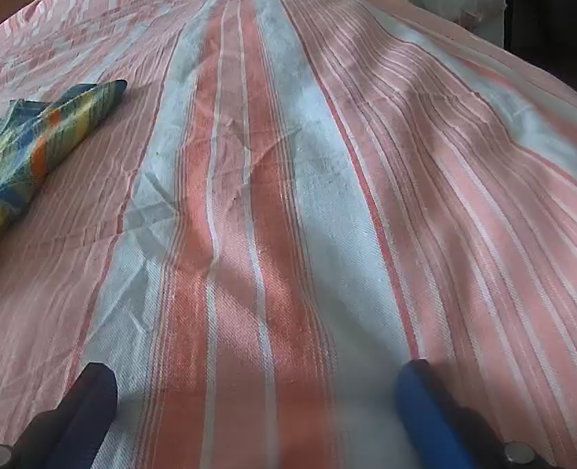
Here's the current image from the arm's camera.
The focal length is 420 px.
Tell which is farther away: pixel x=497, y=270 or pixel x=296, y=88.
pixel x=296, y=88

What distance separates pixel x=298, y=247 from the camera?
about 139 millimetres

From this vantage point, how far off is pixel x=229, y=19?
about 389 millimetres

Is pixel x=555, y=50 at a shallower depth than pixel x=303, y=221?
no

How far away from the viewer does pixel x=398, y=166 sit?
about 164 millimetres

